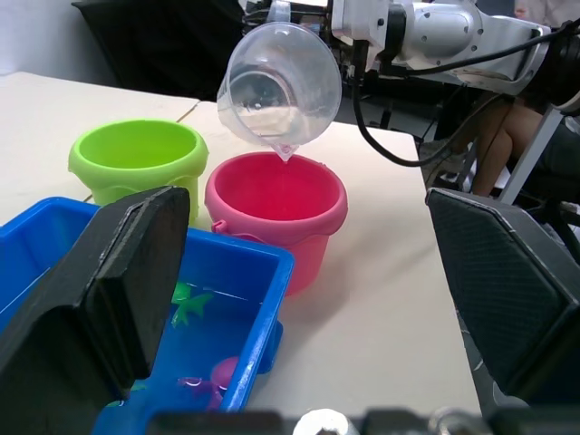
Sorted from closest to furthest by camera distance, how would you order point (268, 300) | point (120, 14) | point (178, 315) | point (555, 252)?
point (555, 252), point (268, 300), point (178, 315), point (120, 14)

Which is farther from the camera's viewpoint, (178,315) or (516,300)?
(178,315)

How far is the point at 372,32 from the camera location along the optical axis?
28.7 centimetres

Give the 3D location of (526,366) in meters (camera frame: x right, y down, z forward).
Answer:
(0.043, 0.027, 0.063)

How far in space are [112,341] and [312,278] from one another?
25.9 cm

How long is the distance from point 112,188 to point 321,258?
0.179m

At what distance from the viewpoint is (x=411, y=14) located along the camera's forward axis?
29.7 cm

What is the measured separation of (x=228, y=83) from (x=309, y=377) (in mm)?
238

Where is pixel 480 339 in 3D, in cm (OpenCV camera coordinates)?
(4.1, 2.6, 7.5)

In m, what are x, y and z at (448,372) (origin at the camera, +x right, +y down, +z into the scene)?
(0.119, 0.117, 0.263)

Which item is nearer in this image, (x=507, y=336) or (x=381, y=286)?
(x=507, y=336)

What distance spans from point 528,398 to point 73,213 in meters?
0.291

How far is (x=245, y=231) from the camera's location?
25.5cm

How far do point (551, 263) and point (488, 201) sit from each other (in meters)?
0.022

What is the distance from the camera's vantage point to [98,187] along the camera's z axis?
0.284 metres

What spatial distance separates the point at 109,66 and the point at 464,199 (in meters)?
0.994

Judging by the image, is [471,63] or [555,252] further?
[471,63]

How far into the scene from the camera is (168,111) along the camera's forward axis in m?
0.635

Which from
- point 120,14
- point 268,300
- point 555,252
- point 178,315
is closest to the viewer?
point 555,252

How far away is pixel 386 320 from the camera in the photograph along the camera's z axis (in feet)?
0.981

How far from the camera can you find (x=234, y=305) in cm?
28.3

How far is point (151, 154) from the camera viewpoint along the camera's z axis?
0.364 m

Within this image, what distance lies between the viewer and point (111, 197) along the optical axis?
29.0 centimetres
